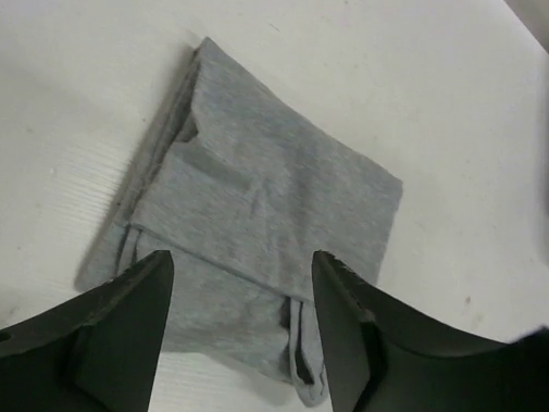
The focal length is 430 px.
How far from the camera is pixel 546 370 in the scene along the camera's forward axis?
0.04 m

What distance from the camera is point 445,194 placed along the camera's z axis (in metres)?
0.47

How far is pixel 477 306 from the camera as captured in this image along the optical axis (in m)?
0.49

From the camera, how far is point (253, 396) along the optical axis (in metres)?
0.30

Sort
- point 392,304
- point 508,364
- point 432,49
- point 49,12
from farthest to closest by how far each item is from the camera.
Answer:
1. point 432,49
2. point 49,12
3. point 392,304
4. point 508,364

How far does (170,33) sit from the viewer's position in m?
0.28

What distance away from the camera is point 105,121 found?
9.98 inches

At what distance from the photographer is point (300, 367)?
288mm

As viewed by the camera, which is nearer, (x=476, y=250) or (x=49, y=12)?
(x=49, y=12)

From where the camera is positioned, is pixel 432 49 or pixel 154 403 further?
pixel 432 49

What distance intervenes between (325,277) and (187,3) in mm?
248

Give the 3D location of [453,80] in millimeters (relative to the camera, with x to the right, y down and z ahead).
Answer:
(207, -145, 502)

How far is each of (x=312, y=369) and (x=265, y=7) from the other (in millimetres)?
276

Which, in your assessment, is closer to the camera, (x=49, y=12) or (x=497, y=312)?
(x=49, y=12)

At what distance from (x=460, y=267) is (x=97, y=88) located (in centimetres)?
40.6

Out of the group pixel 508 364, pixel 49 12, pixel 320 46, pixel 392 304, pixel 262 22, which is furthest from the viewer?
pixel 320 46

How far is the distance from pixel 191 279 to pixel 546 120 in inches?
24.53

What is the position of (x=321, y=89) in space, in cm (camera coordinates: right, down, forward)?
(4.0, -10.0, 36.7)

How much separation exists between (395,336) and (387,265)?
337 millimetres

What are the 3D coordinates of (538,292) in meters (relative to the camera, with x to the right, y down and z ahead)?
(0.357, 0.118, 0.585)

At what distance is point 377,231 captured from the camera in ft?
1.14

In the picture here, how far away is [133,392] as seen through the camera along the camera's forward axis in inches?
4.07

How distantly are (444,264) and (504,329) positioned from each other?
0.15 m
